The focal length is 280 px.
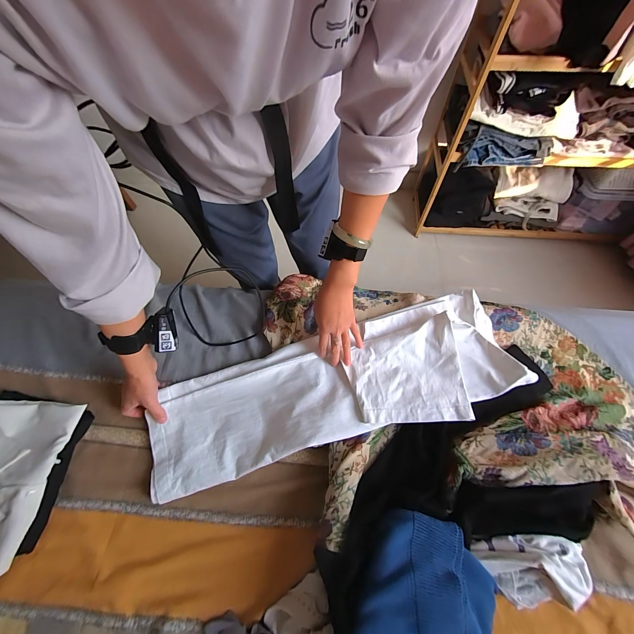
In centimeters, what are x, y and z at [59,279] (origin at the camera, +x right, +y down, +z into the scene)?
(-28.4, -4.1, 30.6)

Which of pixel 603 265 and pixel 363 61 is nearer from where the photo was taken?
pixel 363 61

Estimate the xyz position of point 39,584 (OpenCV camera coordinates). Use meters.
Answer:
(-0.458, 0.441, 0.457)

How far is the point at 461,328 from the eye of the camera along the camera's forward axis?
56.1 cm

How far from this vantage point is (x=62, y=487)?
510 millimetres

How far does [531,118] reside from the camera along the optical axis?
91.4cm

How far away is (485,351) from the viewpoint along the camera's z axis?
0.54 meters

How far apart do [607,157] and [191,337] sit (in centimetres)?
153.3

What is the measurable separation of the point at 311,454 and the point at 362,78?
54.9 cm

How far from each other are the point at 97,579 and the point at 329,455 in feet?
1.38

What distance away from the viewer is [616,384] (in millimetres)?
548

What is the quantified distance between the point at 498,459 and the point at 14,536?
2.584 ft

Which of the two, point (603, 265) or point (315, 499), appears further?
point (603, 265)

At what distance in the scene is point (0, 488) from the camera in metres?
0.47

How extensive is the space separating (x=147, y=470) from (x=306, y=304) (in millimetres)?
452

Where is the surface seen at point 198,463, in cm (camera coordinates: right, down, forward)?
(-21.8, 26.8, 50.7)

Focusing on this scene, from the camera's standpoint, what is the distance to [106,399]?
0.58 m

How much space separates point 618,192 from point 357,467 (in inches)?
60.75

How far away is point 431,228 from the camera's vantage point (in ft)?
4.54

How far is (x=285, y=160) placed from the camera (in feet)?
1.36

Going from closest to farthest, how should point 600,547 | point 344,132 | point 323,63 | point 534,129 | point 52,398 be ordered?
point 323,63 < point 344,132 < point 600,547 < point 52,398 < point 534,129

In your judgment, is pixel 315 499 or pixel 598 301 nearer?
pixel 315 499

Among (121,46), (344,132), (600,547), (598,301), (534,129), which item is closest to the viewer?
(121,46)
